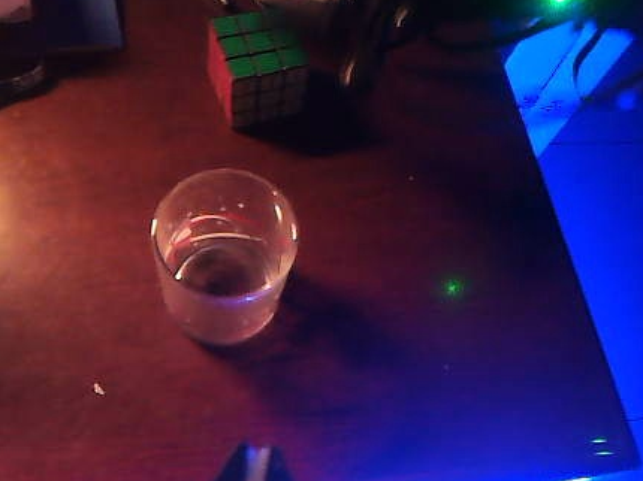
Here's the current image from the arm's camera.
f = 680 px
Question: Work out how far the gripper fingertips are from the cube. Answer in inches. A rough figure will do. Tell me briefly.
Answer: Straight-line range from the fingertips to the cube: 16 inches.

Question: Which way is the cup, left or right of the gripper jaws? Use a full sentence.
Answer: To center on the cup, the arm must translate left.

